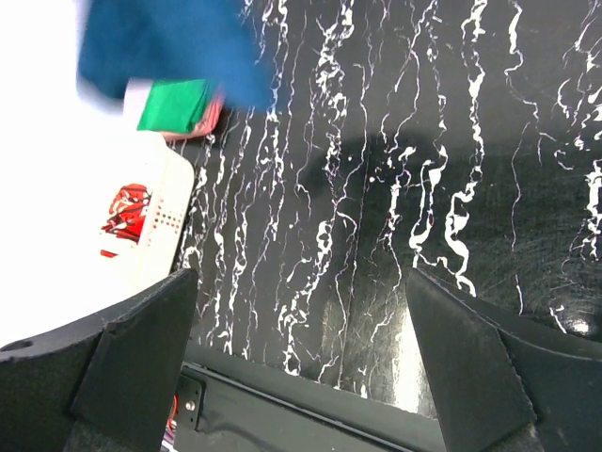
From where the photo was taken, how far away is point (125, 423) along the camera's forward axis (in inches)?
3.60

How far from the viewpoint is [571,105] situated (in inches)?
13.64

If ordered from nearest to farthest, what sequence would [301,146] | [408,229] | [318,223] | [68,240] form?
1. [408,229]
2. [318,223]
3. [301,146]
4. [68,240]

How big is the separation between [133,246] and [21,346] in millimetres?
619

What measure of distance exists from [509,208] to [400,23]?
0.30m

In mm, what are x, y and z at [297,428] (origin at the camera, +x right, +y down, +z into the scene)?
(-9, 243, 448)

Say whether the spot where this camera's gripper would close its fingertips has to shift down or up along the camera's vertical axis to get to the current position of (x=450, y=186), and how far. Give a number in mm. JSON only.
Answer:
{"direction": "up", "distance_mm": 66}

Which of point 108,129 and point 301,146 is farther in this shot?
point 108,129

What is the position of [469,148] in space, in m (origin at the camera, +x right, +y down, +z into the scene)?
(0.179, -0.089, 0.397)

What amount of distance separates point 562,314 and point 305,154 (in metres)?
0.37

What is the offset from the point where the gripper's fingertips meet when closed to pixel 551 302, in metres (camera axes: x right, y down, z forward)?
(0.220, 0.045, 0.173)

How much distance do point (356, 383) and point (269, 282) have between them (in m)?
0.19

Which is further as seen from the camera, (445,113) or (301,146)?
(301,146)

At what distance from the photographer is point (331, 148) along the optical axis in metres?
0.52

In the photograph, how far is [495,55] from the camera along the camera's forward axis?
402 mm

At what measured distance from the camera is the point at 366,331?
1.391 ft

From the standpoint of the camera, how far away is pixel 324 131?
531 millimetres

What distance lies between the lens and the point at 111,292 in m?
0.69

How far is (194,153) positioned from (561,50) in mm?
600

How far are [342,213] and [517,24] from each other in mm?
284

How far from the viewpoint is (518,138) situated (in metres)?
0.37

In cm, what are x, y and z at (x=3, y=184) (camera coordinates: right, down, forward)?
(-56.6, -8.6, 68.3)

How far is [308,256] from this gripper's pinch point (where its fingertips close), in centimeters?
35.1

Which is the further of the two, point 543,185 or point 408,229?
point 408,229

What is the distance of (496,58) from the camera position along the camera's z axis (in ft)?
1.32

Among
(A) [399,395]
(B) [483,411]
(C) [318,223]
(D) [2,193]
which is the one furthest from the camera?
(D) [2,193]

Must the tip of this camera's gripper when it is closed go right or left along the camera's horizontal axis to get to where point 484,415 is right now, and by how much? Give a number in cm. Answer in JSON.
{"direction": "right", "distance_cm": 4.5}
